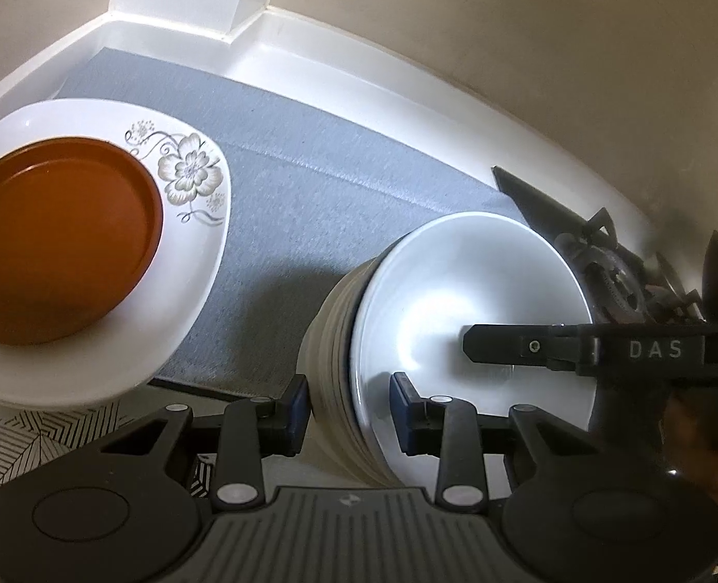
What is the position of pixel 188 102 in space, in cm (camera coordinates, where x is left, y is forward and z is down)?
(14.6, 28.2, -16.3)

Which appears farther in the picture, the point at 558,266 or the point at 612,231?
the point at 612,231

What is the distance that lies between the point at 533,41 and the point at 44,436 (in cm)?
62.2

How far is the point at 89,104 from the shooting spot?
197 millimetres

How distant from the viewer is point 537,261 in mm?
155

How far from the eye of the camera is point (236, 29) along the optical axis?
12.34 inches

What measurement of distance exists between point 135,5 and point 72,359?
0.349 metres

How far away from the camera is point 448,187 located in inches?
14.97

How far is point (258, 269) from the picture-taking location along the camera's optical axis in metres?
0.238

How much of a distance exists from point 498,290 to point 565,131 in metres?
0.503

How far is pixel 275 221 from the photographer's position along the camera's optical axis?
0.264 metres

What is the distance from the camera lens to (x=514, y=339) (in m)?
0.147

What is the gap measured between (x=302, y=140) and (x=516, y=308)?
0.238 m

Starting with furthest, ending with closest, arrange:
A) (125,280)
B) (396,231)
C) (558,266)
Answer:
(396,231) → (125,280) → (558,266)

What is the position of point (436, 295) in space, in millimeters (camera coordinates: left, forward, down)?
(-33, 166, 2)

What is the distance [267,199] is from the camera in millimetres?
271

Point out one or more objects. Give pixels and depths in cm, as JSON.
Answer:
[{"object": "floral plate", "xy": [189, 177], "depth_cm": 21.7}, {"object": "grey mat", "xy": [282, 151], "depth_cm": 30.2}, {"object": "brown plate", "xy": [49, 249], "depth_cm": 16.2}]

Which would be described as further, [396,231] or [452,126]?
[452,126]
